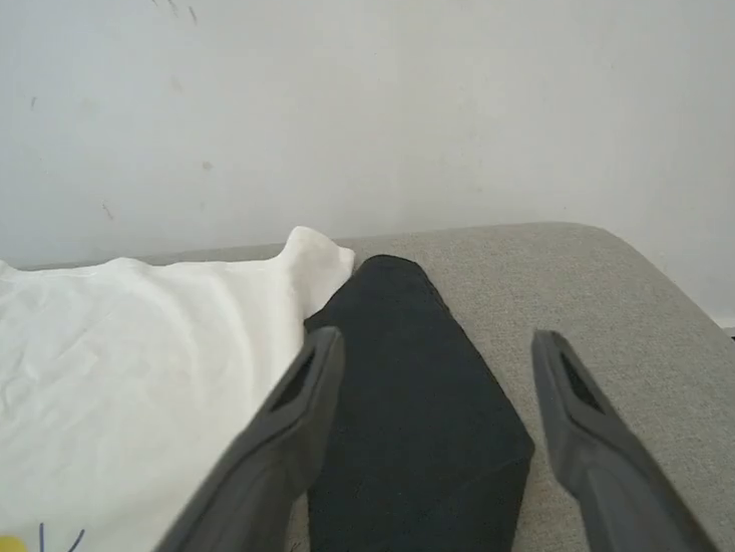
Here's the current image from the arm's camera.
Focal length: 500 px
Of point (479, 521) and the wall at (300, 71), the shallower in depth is point (479, 521).
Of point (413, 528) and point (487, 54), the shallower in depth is point (413, 528).
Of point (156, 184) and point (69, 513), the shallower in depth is point (69, 513).
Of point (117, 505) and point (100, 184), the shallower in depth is point (117, 505).
